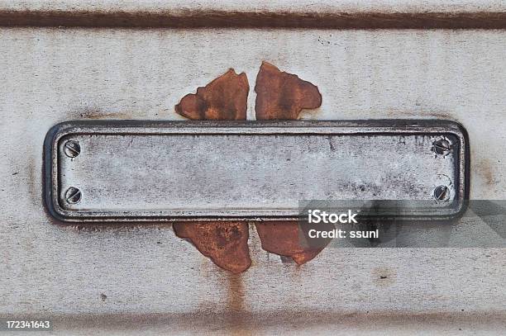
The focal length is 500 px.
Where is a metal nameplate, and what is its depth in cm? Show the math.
Pixel: (250, 169)
Endpoints: (48, 172), (465, 163)
Span in the image = √((465 − 48)² + (172 − 163)²) = 417 px
Actual span ≈ 17.8 cm
Depth = focal length × actual span ÷ span in the image = 500 × 17.8 ÷ 417 = 21.3 cm
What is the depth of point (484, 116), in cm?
21.7
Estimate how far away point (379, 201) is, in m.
0.214
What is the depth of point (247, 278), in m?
0.217
